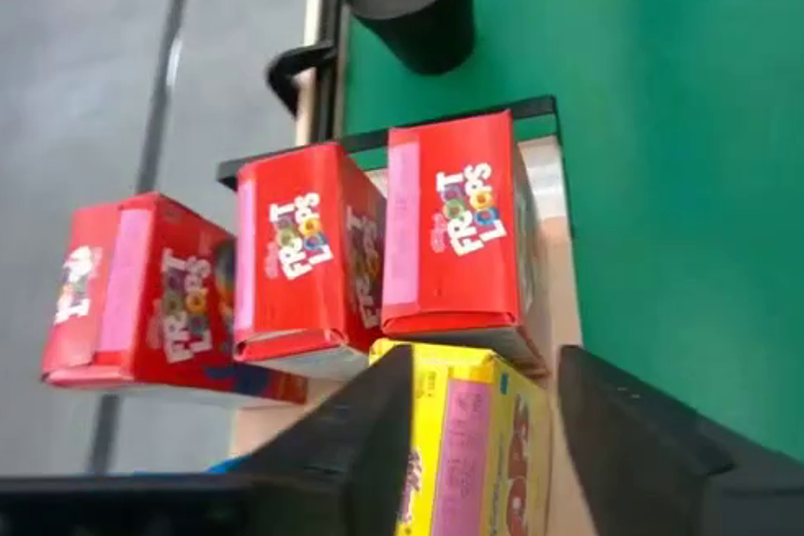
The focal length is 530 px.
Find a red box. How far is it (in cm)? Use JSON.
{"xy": [142, 321], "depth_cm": 19.0}
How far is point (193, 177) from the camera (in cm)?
169.0
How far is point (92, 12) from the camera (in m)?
2.12
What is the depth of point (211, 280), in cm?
22.7
